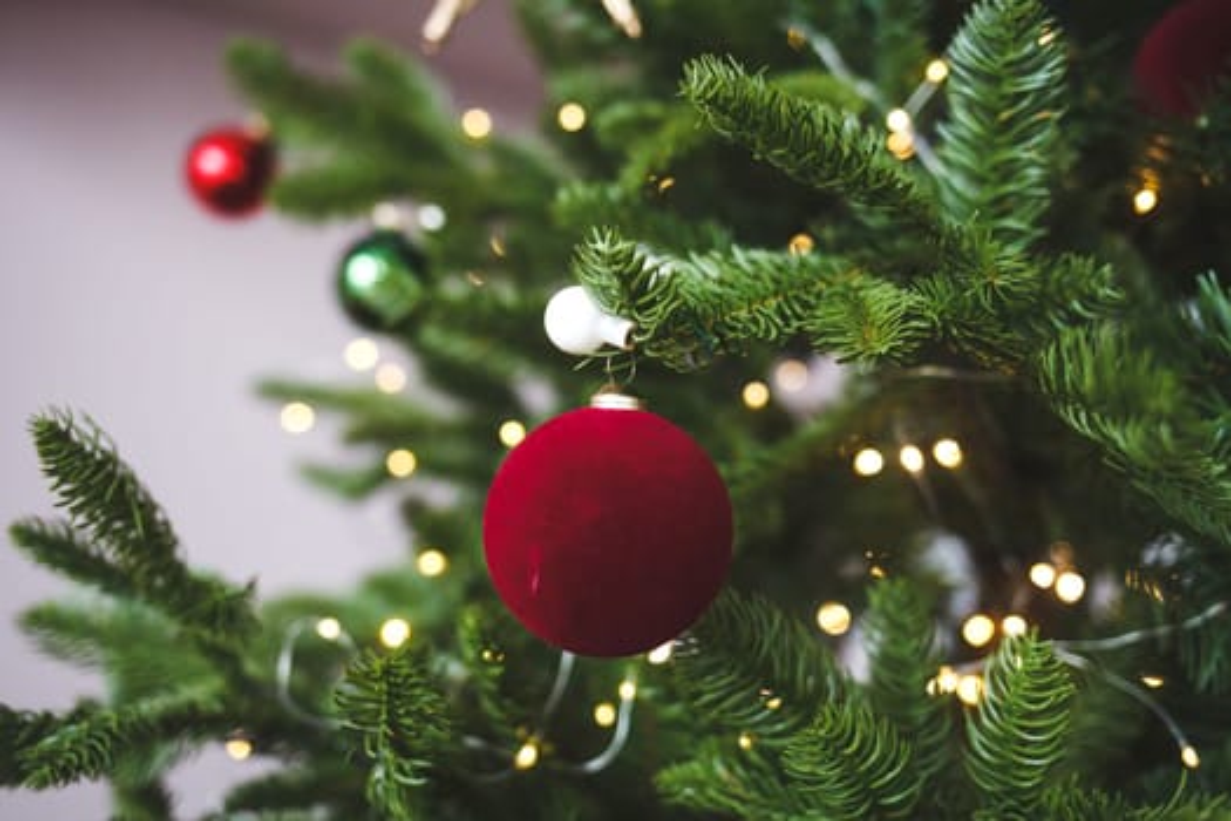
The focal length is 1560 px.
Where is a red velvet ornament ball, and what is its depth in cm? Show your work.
Pixel: (608, 531)
Edges: (589, 653), (627, 397)
Span in the image = sqrt((627 - 589)**2 + (653 - 397)**2) = 259 px
Actual span ~ 7.4 cm
Depth = focal length * actual span / span in the image = 1560 * 7.4 / 259 = 44.6 cm
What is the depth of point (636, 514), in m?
0.444
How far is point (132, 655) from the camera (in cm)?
60.0
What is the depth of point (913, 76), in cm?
58.0
